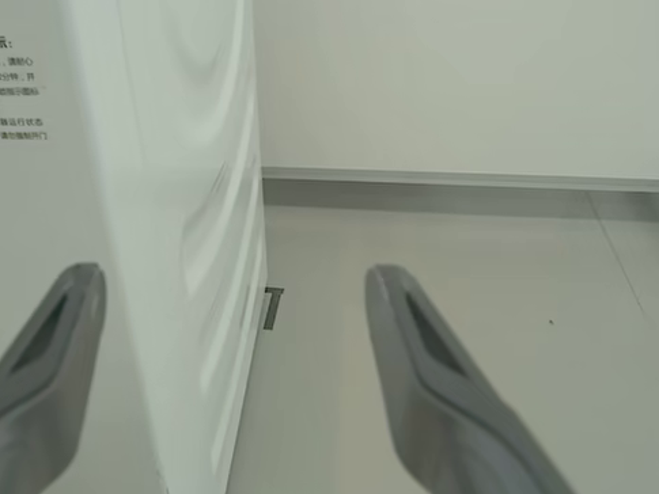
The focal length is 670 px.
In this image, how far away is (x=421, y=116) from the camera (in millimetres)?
927

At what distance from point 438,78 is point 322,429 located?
47.4cm

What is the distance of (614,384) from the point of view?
2.506ft

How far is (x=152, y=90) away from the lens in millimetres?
353

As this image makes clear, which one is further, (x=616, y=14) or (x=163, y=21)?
(x=616, y=14)

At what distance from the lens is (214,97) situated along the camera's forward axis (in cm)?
51.9

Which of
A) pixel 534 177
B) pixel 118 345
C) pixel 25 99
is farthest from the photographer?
pixel 534 177

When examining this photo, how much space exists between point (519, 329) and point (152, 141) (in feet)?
1.96

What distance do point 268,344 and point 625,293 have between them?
0.45 metres

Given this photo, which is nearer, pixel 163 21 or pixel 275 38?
pixel 163 21

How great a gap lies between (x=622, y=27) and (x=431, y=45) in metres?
0.22

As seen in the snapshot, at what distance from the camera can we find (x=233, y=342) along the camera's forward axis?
632 mm

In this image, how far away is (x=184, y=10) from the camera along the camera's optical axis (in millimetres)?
419

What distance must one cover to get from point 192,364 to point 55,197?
0.20m

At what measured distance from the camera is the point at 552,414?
2.379ft

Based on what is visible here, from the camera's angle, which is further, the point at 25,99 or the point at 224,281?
the point at 224,281

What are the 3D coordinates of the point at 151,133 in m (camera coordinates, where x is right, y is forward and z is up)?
(-0.097, 0.349, 0.063)

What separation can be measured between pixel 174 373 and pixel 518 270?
624 millimetres

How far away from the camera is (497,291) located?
0.90 m

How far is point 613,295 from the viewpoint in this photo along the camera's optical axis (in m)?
0.89

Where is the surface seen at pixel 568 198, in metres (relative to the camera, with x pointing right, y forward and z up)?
(0.347, 1.085, 0.074)

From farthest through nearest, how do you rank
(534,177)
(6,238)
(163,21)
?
1. (534,177)
2. (163,21)
3. (6,238)

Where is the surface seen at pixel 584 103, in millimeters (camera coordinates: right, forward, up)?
(311, 915, 182)
